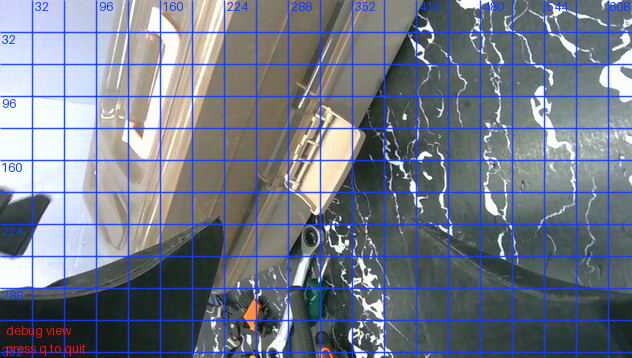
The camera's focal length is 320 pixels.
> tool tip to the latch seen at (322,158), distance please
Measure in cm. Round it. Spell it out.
Sixteen centimetres
